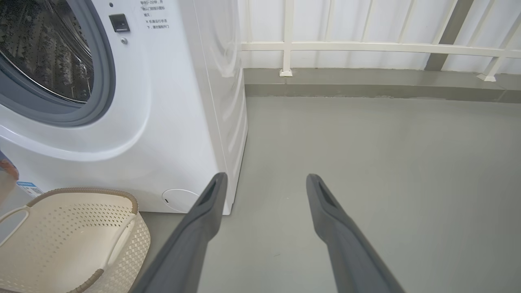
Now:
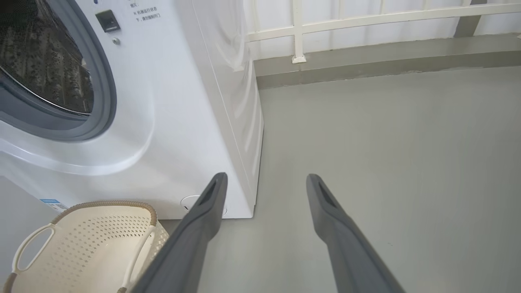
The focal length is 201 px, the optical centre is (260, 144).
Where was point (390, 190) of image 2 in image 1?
[354, 199]
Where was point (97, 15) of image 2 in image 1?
[111, 17]
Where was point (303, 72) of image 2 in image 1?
[288, 85]
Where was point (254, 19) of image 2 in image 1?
[248, 30]
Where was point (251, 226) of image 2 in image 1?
[227, 223]
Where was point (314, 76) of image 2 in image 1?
[298, 90]
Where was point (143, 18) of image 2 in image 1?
[153, 27]
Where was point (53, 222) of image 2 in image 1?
[28, 204]
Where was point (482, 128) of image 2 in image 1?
[438, 152]
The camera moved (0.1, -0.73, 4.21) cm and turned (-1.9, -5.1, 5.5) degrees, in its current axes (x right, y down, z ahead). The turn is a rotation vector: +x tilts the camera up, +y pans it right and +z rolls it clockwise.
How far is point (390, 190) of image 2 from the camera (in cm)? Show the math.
In image 1: (354, 199)
Lens distortion: small
Corrected for the turn = (354, 199) rotated by (1.9, 5.1, -5.5) degrees = (381, 184)
Shift in x = 381 - 390 = -9 px, too small to triangulate
Depth by eye ≈ 49.1 cm
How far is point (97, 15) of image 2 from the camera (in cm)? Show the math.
In image 1: (111, 17)
Lens distortion: too large to triangulate
Depth by eye ≈ 22.5 cm
